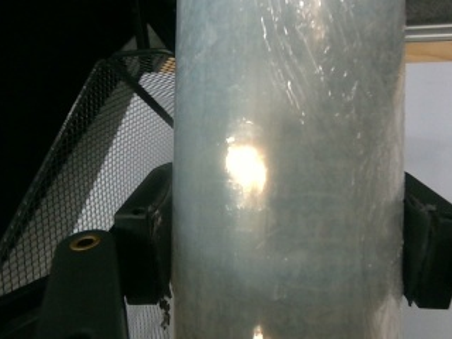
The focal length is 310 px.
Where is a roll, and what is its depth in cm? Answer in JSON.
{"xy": [288, 175], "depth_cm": 6.4}
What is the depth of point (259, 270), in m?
0.064
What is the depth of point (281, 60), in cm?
6.3
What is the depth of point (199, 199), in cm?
6.9
